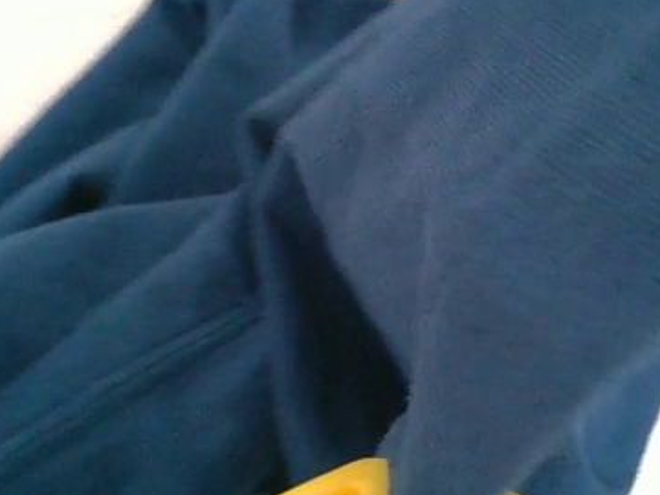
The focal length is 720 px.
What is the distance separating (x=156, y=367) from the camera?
0.16 m

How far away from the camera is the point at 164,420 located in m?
0.16

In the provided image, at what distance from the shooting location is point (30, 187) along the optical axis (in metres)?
0.20

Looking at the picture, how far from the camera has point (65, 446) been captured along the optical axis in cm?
15.6

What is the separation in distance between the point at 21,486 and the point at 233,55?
5.09 inches

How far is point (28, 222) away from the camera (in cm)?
19.2

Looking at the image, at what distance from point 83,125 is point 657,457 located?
241mm

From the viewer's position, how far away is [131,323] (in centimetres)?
16.5

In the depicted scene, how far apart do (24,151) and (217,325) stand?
9.4 centimetres

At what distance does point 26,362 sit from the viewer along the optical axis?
16.2 centimetres

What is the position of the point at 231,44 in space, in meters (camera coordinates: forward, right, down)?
(0.219, -0.029, -0.061)

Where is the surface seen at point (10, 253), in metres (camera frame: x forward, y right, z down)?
(0.167, -0.071, 0.001)

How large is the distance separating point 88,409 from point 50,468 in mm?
14

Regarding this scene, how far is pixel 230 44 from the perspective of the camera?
21.9 cm

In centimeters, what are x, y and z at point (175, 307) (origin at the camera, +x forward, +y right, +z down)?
(16.7, -3.5, 1.3)

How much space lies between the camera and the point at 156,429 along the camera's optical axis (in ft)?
0.53
